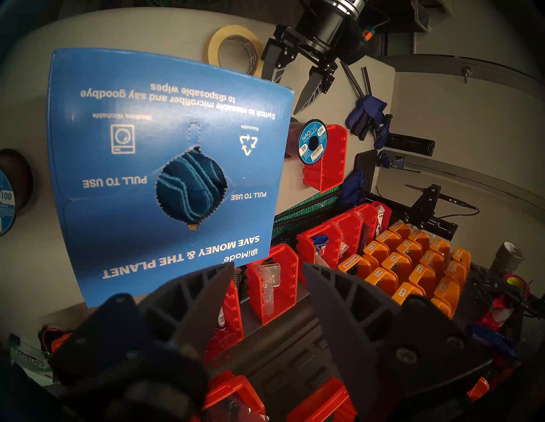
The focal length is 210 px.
Please report how much more distance separates the camera from point [310, 42] than from point [78, 170].

0.148 metres

What is the depth value of point [183, 269]?

0.178 metres

depth check: point [134, 241] vs point [294, 83], which is farther

point [294, 83]

So how far away from us is point [91, 168] in this picture?

0.111 metres

Tell me the distance between point [91, 168] and point [269, 369].

0.457 metres

How far away from the viewer does point [269, 369] sit?

0.384 metres

What distance is there between point [78, 170] and point [183, 269]?

0.112 metres

